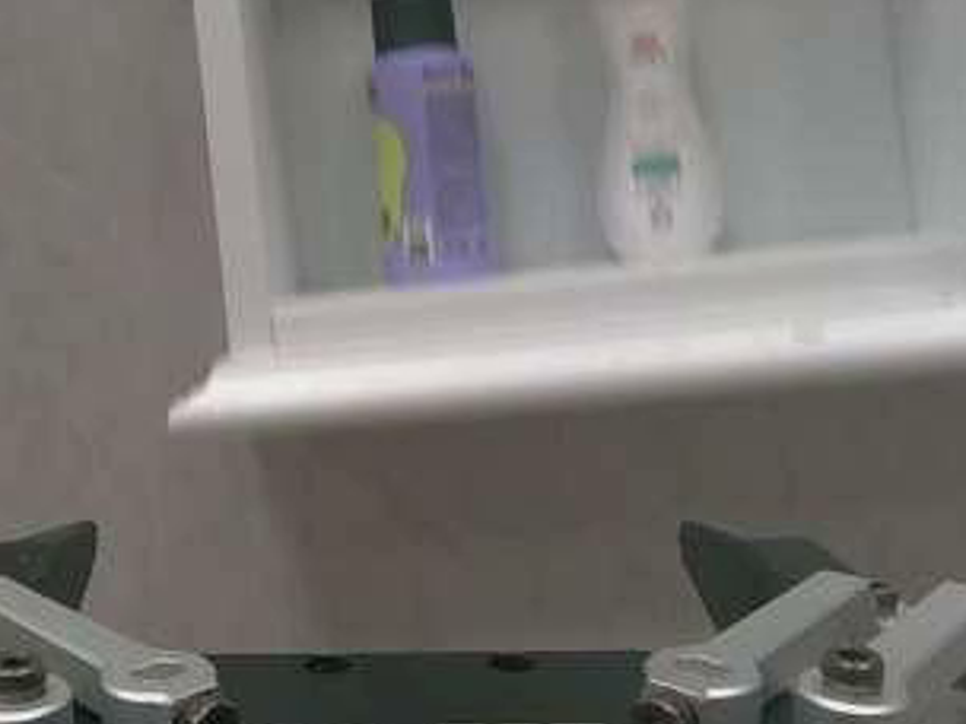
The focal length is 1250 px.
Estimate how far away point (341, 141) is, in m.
0.563
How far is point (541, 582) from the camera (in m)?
0.564
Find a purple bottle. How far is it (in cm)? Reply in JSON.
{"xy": [424, 84], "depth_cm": 49.9}
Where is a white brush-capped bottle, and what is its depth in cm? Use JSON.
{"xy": [656, 185], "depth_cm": 50.2}
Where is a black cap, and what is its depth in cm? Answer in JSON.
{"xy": [408, 17], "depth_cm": 50.5}
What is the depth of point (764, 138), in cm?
54.1
